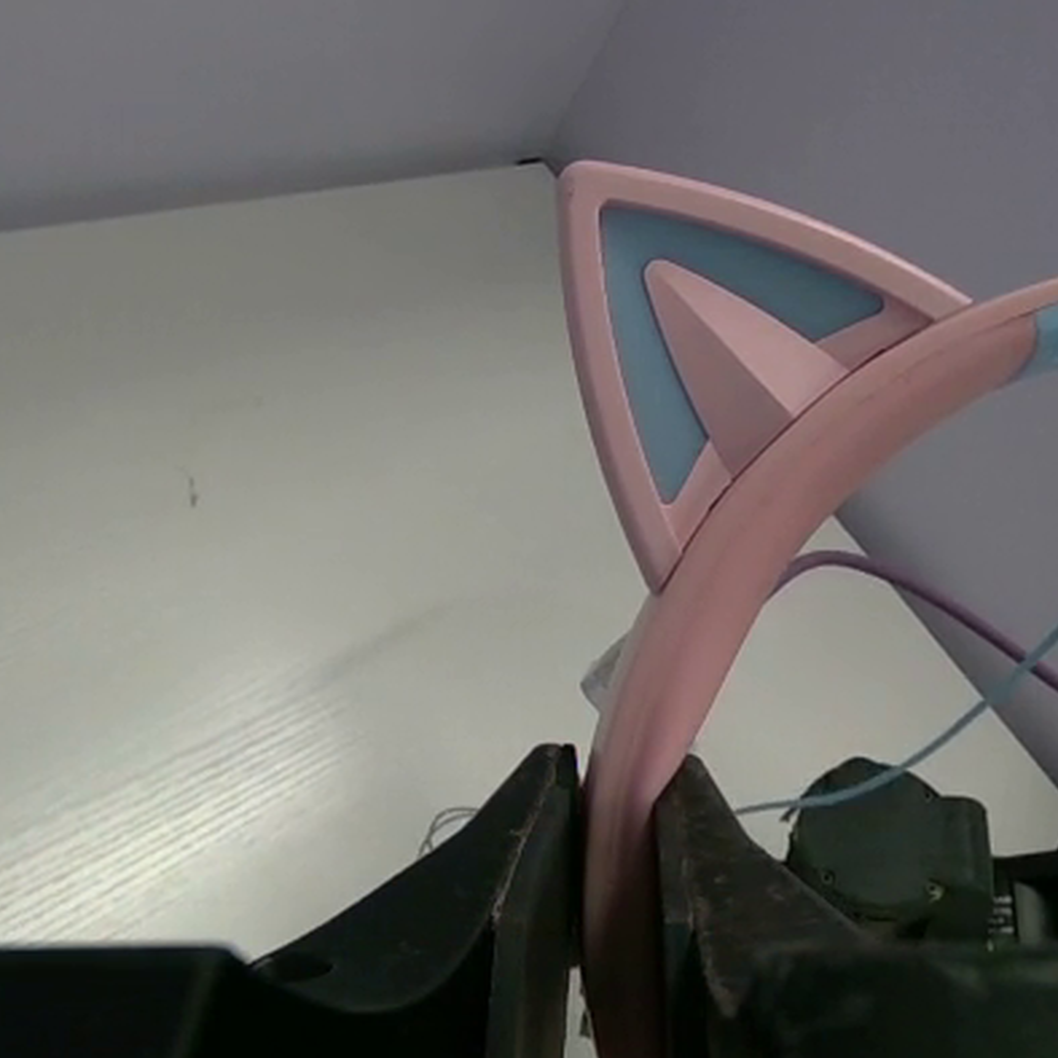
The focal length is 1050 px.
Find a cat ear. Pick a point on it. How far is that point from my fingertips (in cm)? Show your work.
Where the fingertips would meet: at (616, 768), depth ~ 14.9 cm
Cat ear: at (718, 310), depth ~ 12.8 cm
Ahead = object depth - fingertip depth = 12.8 - 14.9 = -2.1 cm
Right of the fingertips ~ 1.3 cm
Down from the fingertips ~ -5.8 cm
Distance = sqrt(ahead**2 + right**2 + down**2) = sqrt((-2.1)**2 + 1.3**2 + (-5.8)**2) = 6.3 cm
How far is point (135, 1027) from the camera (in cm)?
3.3
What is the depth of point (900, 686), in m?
0.798
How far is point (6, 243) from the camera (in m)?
0.573
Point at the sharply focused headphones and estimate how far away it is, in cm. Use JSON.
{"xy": [766, 355], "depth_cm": 12.8}
